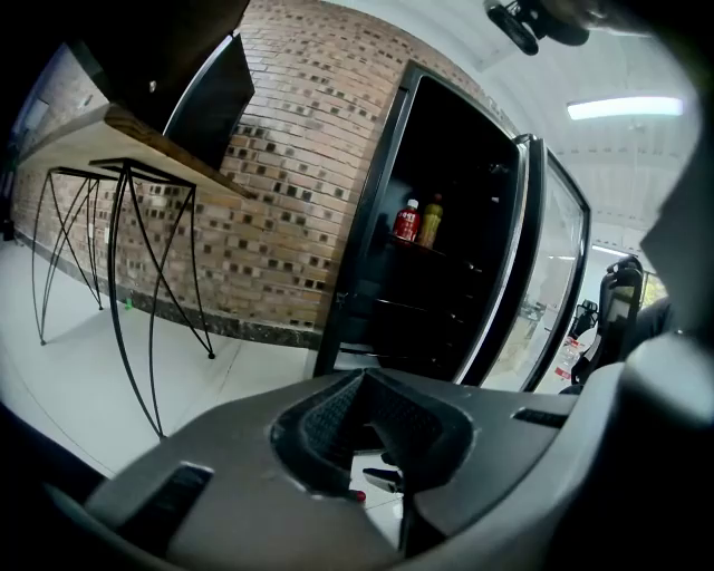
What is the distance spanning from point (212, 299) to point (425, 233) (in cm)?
101.8

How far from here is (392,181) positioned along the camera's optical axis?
52.6cm

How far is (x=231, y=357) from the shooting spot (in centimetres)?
64.0

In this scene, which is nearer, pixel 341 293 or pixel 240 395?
pixel 341 293

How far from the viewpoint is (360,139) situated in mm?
755

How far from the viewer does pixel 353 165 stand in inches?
30.81

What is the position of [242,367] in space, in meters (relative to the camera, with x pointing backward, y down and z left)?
(-0.621, 0.382, 0.529)

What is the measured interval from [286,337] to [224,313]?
1.156ft

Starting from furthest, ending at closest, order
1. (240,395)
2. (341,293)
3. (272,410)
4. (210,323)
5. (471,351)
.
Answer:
(210,323)
(240,395)
(471,351)
(341,293)
(272,410)

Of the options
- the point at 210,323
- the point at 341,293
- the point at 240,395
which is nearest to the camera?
the point at 341,293

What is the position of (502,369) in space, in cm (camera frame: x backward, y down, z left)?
(-123.2, 84.4, -137.7)

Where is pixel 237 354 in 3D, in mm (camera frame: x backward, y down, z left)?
(-673, 346, 596)

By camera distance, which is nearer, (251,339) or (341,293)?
(341,293)

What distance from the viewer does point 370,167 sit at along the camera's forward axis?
234mm

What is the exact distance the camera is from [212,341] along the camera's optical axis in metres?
0.67

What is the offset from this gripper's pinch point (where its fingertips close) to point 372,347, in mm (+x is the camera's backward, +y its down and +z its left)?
(-538, 206, -39)

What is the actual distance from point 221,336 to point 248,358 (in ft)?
0.73

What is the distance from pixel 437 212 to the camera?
49.3cm

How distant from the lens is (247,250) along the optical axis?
718 millimetres

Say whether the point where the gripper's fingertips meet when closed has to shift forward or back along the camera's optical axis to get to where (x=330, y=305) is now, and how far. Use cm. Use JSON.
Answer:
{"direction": "forward", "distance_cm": 16.0}

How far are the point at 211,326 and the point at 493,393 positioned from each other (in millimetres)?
1084

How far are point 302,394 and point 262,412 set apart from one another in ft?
0.07

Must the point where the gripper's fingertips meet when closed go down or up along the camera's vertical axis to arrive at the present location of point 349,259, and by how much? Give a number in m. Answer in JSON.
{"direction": "up", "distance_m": 0.090}

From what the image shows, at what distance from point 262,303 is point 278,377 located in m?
0.37

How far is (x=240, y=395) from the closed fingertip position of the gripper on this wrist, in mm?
720

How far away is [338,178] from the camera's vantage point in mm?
780

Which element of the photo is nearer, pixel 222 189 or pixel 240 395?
pixel 222 189
